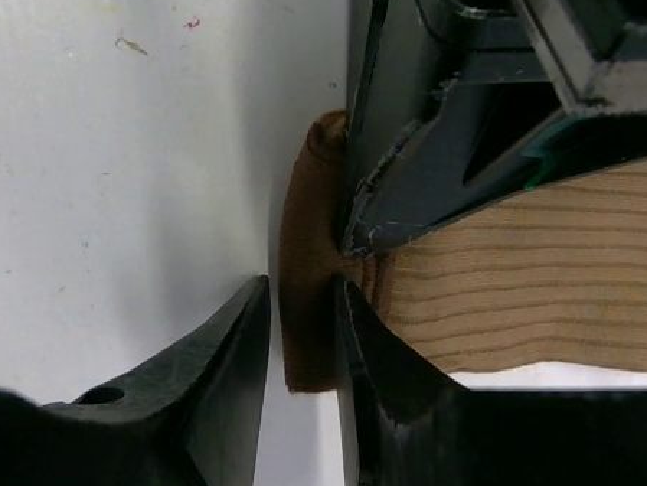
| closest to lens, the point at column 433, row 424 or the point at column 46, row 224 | point at column 433, row 424 |
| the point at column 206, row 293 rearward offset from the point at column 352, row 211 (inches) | 1.0 |
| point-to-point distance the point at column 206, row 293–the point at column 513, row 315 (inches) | 3.6 |
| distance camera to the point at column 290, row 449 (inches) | 7.0 |
